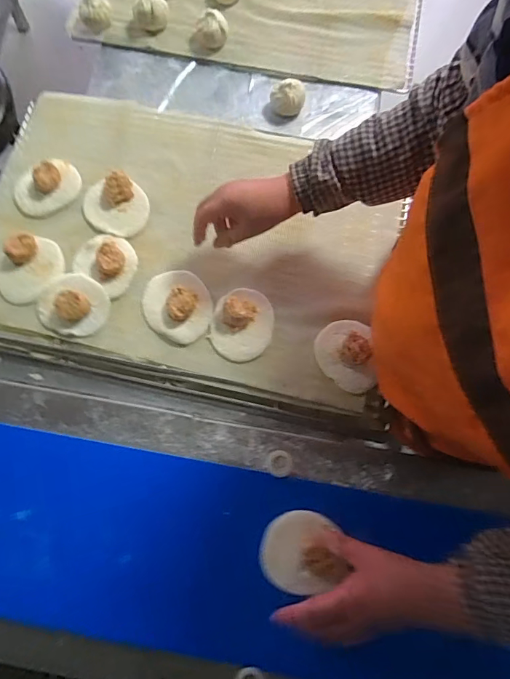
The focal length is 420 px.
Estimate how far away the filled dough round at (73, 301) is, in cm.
56.8
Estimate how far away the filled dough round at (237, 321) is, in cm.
55.8
